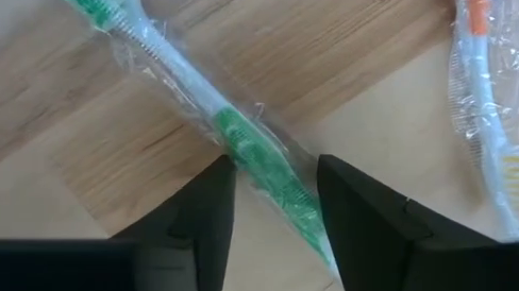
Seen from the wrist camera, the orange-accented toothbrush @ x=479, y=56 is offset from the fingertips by 6 centimeters right.
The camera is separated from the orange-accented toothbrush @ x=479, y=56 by 10 centimeters.
